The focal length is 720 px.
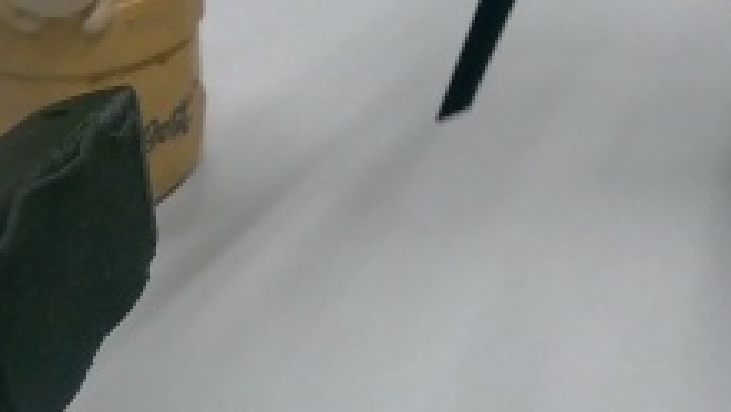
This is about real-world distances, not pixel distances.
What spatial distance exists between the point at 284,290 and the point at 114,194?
0.151 m

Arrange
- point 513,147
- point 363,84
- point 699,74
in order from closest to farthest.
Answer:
point 513,147 < point 363,84 < point 699,74

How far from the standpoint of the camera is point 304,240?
0.253 m

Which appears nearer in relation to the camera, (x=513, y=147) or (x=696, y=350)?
(x=696, y=350)

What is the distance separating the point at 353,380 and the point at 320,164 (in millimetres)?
104

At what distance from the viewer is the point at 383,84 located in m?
0.344

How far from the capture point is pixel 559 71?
1.230 feet

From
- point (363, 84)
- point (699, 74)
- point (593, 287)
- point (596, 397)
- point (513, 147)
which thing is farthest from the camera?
point (699, 74)

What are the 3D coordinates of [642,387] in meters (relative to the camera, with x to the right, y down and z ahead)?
(0.084, 0.054, 0.216)

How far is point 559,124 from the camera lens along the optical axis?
0.332 meters

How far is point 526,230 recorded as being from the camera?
0.269 m

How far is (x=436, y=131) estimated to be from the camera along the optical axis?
12.43 inches

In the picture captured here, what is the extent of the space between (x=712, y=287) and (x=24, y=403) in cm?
24.1

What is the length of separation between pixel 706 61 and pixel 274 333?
12.50 inches

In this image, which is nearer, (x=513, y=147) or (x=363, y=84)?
(x=513, y=147)

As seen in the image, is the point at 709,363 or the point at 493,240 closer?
the point at 709,363

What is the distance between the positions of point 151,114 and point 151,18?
0.102 feet

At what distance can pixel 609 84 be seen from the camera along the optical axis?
0.370 metres

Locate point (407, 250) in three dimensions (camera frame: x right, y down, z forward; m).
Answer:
(0.015, 0.015, 0.254)

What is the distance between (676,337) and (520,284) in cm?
5.3

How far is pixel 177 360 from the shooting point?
0.209m

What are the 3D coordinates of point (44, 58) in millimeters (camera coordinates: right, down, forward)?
(-87, -41, 200)

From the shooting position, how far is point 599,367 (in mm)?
221
